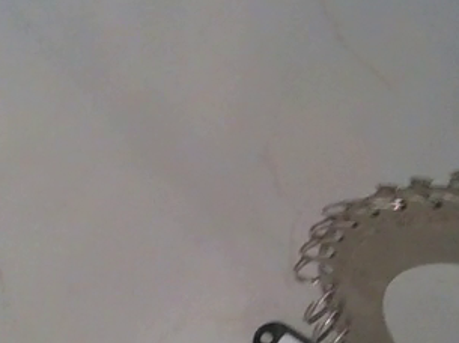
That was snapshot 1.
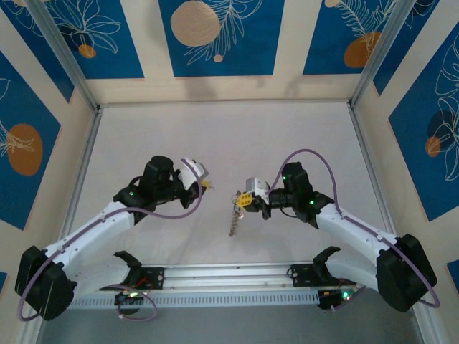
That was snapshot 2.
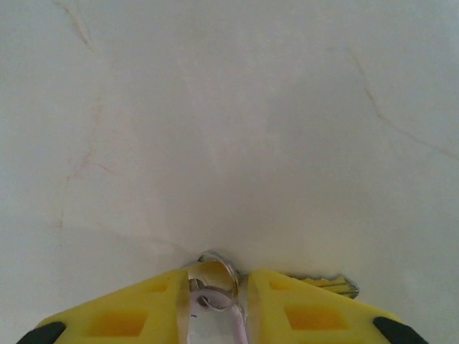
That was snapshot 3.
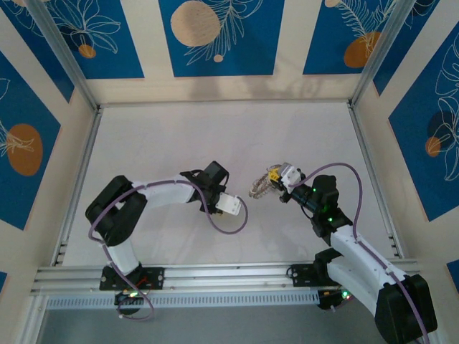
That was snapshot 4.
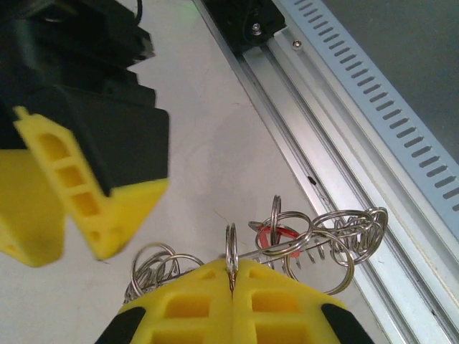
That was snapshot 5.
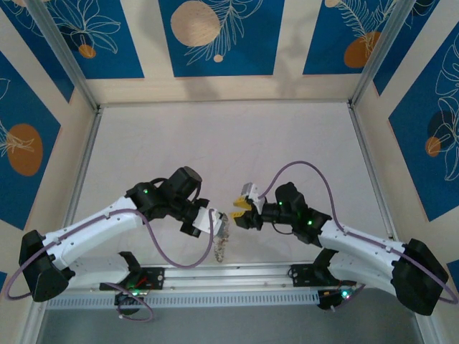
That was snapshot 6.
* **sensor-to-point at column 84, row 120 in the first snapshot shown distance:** 36.2 cm.
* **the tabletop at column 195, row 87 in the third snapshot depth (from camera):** 9.6 cm.
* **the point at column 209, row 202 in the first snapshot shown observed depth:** 33.2 cm.
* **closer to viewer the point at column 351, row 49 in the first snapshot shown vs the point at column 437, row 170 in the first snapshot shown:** The point at column 437, row 170 in the first snapshot shown.
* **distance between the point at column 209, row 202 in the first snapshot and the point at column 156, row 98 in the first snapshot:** 8.5 cm.
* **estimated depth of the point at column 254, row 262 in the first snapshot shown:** 31.0 cm.
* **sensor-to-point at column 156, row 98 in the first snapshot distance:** 37.7 cm.
